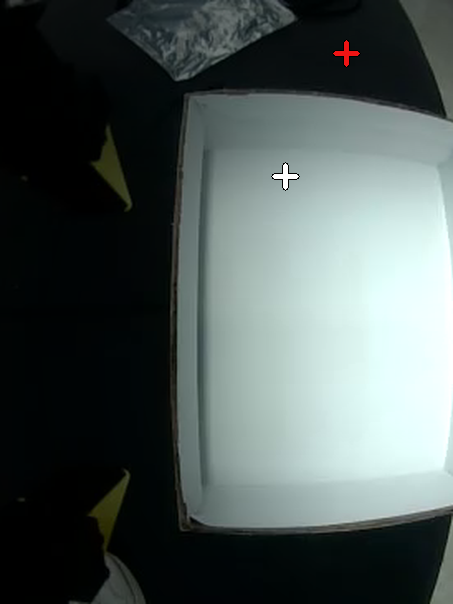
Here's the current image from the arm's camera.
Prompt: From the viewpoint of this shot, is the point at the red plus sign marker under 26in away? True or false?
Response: true

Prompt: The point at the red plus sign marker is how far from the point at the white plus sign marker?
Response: Around 9.6in.

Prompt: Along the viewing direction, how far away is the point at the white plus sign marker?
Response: Roughly 14.3in.

